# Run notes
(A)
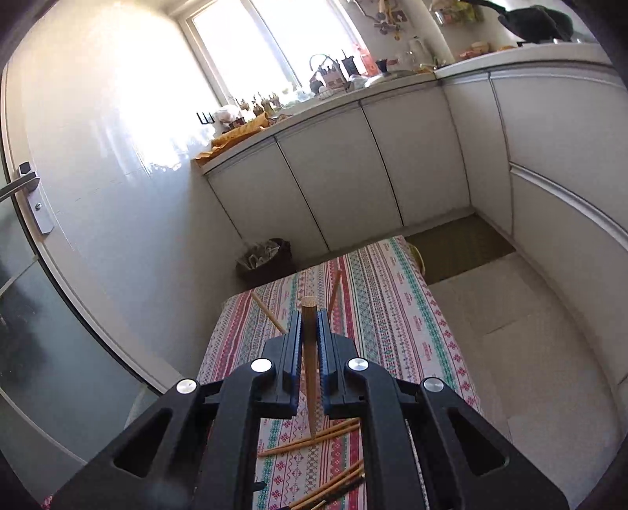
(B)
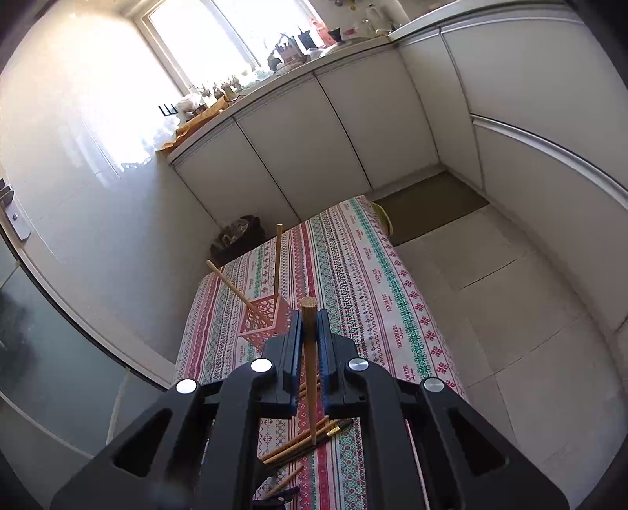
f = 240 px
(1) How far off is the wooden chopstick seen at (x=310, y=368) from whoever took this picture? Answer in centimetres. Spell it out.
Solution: Thirteen centimetres.
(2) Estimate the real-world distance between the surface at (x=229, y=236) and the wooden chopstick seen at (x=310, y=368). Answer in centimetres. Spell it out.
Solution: One hundred twelve centimetres.
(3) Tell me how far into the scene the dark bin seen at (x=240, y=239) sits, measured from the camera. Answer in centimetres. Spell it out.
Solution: One hundred one centimetres.
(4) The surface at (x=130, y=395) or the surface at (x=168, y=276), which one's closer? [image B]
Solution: The surface at (x=130, y=395).
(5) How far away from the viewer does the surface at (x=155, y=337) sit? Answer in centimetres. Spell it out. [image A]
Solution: Fifty-seven centimetres.
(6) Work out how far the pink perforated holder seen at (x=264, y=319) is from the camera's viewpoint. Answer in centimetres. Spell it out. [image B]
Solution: Forty-one centimetres.
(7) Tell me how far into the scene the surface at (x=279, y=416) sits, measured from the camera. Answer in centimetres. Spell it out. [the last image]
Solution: Seven centimetres.
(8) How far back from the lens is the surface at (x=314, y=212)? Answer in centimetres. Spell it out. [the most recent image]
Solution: One hundred twenty-four centimetres.
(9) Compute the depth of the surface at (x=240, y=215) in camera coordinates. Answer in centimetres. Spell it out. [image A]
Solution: One hundred nineteen centimetres.
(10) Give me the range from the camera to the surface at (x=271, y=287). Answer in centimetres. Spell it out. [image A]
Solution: Seventy-six centimetres.
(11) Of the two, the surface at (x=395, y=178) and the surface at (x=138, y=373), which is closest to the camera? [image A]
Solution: The surface at (x=138, y=373).
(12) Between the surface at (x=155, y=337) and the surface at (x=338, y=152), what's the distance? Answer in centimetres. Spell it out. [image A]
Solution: One hundred centimetres.
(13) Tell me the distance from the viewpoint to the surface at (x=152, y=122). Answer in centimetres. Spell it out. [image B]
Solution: Ninety-three centimetres.
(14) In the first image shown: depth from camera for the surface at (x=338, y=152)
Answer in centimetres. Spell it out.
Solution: Ninety-nine centimetres.
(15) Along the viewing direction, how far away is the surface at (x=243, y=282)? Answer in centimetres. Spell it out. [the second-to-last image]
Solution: One hundred fourteen centimetres.
